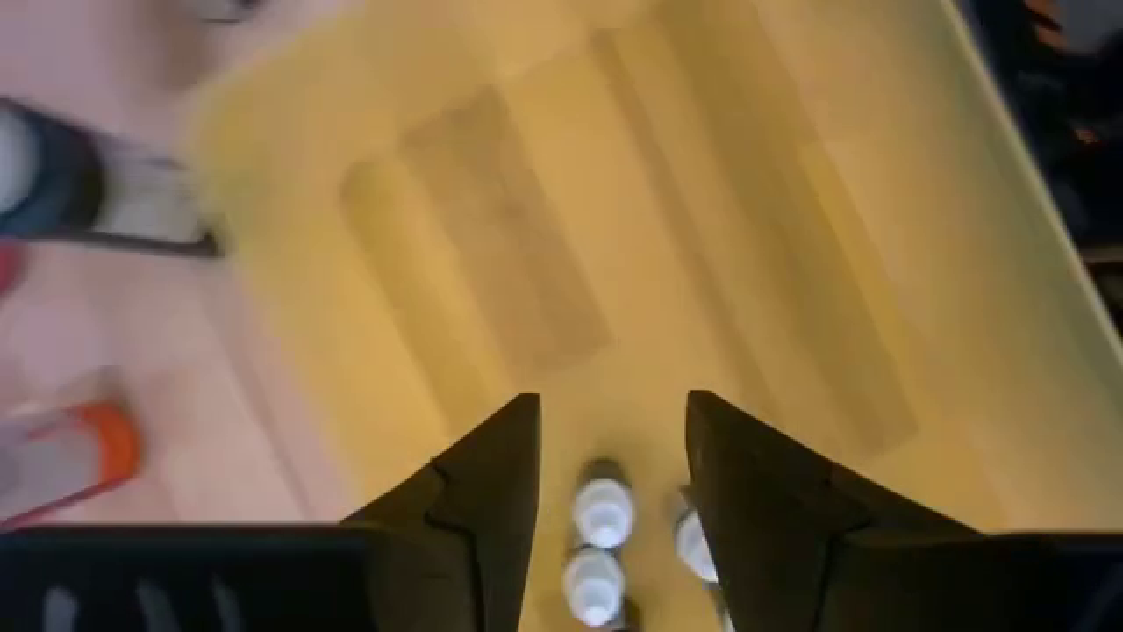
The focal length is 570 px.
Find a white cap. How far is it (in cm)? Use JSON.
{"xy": [602, 502], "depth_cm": 16.7}
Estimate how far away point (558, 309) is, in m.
0.21
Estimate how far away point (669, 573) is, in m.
0.21
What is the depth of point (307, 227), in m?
0.21
